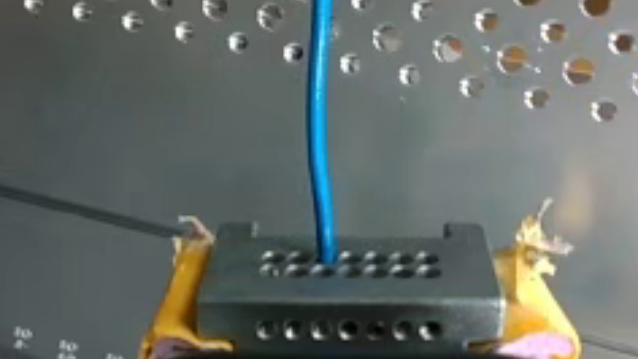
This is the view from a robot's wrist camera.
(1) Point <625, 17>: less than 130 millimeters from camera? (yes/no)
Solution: no
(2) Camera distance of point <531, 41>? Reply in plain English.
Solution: From where the picture was taken, point <531, 41> is about 24.6 centimeters away.
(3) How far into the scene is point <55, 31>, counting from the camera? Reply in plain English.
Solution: From where the picture was taken, point <55, 31> is about 29.6 centimeters away.
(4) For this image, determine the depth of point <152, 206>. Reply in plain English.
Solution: From where the picture was taken, point <152, 206> is about 29.2 centimeters away.
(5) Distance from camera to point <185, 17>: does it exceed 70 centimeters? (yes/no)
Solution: no
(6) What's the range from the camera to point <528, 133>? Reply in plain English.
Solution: The z-distance from the camera to point <528, 133> is 24.9 centimeters.
